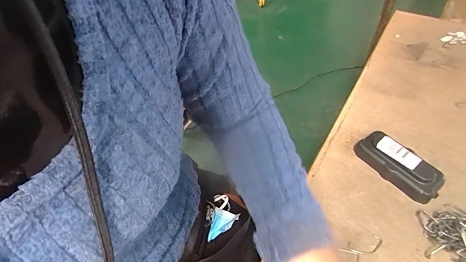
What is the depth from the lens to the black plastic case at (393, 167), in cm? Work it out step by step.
Edge pixels: (359, 140), (437, 196)
Real size across the view ~ 12.8 cm
Apparent size = sqrt((437 - 359)**2 + (196 - 140)**2) = 96 px
Focal length ~ 290 px
Distance = focal length * real size / apparent size = 290 * 12.8 / 96 = 38.7 cm
